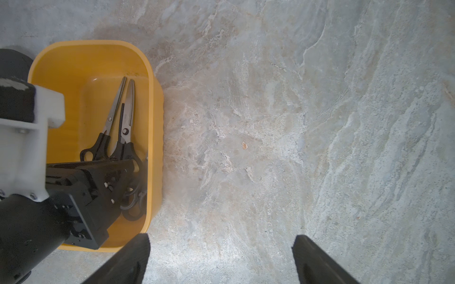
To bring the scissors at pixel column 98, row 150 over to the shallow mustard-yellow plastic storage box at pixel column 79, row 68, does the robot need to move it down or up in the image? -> up
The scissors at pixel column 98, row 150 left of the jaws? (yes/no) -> yes
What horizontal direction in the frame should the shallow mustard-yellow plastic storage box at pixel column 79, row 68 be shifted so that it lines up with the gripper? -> right
